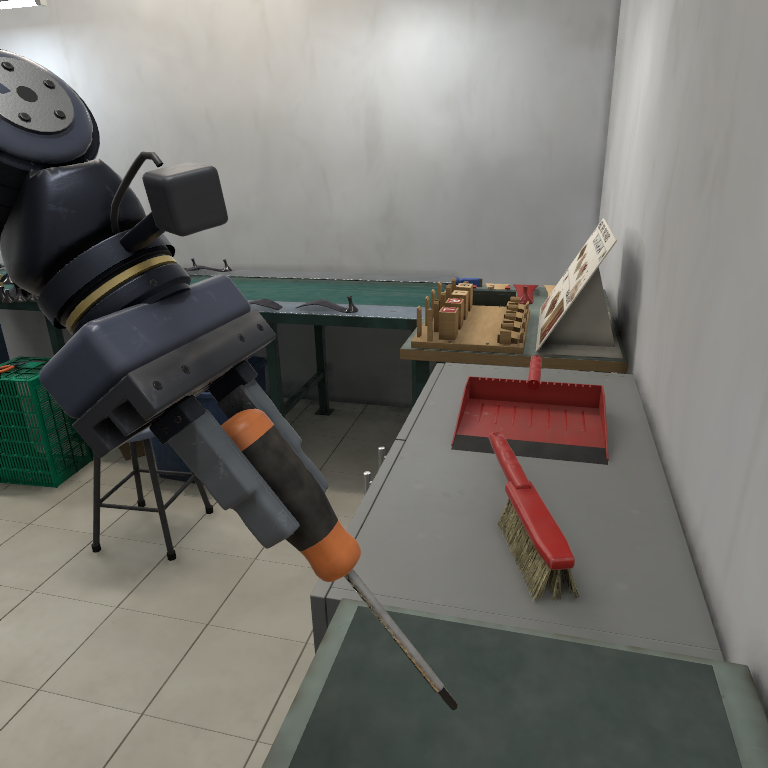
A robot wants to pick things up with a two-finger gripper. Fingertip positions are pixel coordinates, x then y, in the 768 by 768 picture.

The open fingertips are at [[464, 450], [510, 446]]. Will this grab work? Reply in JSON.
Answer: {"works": false, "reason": "off_balance"}

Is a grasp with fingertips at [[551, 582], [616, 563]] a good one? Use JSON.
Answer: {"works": false, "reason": "off_balance"}

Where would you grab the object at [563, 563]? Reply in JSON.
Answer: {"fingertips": [[497, 520], [556, 514]]}

